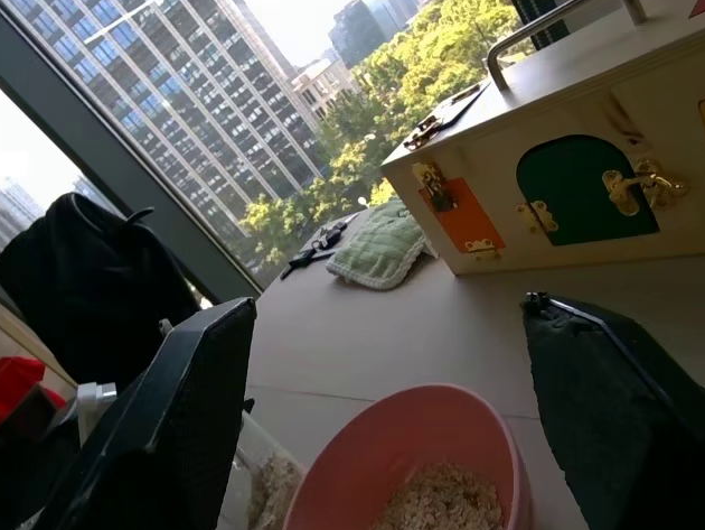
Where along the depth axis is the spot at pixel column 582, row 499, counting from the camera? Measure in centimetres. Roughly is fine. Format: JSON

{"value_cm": 7}

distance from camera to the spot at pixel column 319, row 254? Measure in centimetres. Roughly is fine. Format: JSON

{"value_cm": 75}

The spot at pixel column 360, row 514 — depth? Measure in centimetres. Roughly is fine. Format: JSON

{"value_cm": 24}

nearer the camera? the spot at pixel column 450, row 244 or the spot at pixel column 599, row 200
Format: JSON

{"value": "spot at pixel column 599, row 200"}

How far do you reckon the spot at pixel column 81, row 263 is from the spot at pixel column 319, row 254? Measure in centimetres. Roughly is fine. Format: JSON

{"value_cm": 50}

